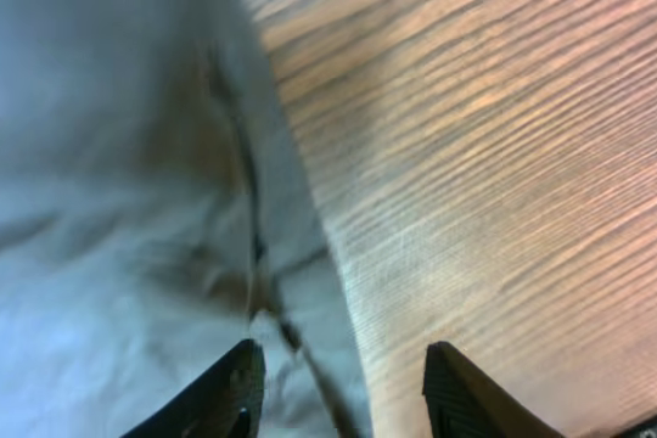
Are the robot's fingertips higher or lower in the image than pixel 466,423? higher
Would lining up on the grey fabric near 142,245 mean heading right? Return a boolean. false
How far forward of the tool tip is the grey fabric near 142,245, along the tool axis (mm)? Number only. 68
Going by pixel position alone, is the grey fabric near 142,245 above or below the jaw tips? above
